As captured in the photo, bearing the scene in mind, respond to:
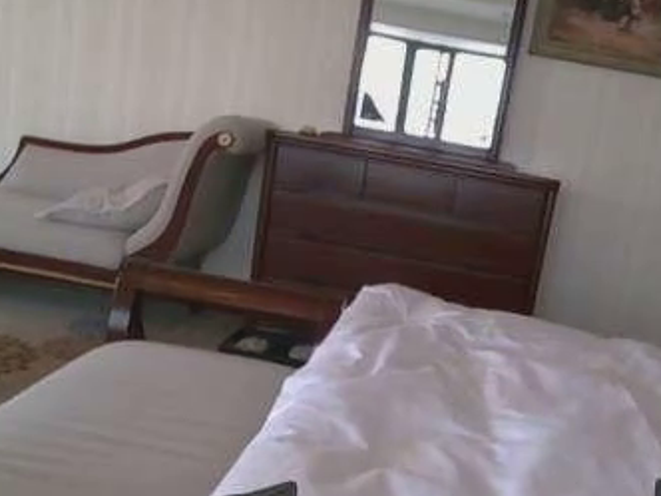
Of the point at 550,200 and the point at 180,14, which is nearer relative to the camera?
the point at 550,200

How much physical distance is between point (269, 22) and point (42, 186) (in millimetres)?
1167

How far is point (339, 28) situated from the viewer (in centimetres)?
338.8

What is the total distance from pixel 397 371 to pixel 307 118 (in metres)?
2.525

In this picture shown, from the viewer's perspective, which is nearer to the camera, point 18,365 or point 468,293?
point 18,365

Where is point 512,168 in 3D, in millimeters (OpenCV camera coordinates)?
(766, -331, 3260)

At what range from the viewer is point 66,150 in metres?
3.520

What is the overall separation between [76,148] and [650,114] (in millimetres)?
2422

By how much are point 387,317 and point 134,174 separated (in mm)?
2226

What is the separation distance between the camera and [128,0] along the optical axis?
11.501 ft

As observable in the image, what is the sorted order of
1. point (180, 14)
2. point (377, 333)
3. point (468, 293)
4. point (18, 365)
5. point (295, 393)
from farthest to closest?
point (180, 14)
point (468, 293)
point (18, 365)
point (377, 333)
point (295, 393)

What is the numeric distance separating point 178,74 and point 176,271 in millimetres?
1995

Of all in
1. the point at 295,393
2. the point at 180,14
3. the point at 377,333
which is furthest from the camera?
the point at 180,14

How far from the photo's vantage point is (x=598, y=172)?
3300mm

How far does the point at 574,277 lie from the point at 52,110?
2.368 m

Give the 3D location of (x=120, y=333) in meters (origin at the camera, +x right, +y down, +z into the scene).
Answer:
(-0.424, 0.179, 1.673)

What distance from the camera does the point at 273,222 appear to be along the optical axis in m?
3.100

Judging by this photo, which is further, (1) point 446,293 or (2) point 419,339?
(1) point 446,293

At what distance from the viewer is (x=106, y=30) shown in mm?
3535

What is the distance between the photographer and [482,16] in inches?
129.26

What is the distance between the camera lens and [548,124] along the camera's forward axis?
3.310 meters

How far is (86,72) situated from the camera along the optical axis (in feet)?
11.719

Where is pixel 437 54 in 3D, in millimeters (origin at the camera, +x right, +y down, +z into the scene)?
(453, -801, 3331)
